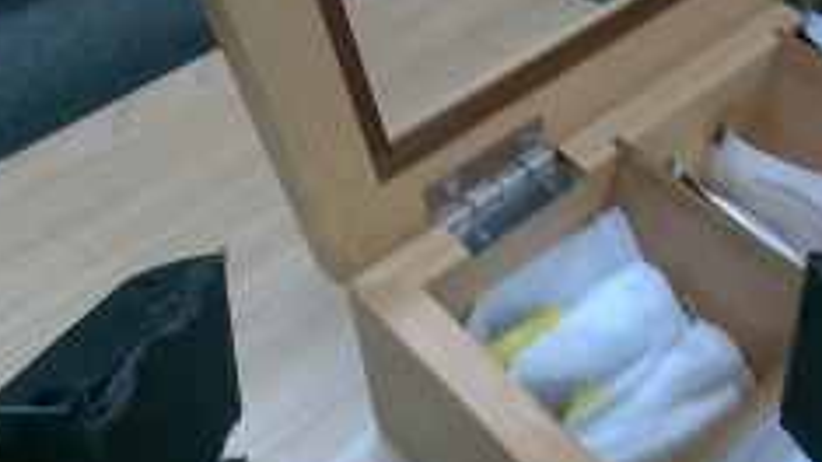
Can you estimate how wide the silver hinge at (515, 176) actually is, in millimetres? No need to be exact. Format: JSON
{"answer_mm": 18}
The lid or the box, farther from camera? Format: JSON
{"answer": "lid"}
